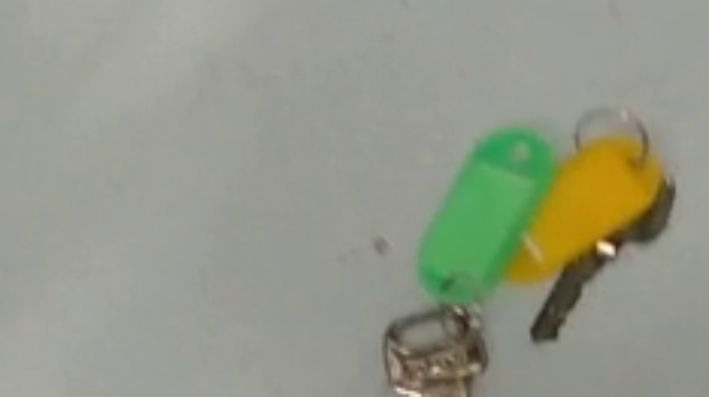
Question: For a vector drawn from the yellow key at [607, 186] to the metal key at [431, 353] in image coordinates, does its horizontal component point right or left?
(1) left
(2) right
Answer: (1) left

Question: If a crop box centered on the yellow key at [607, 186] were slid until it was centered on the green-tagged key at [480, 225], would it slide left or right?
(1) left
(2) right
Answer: (1) left

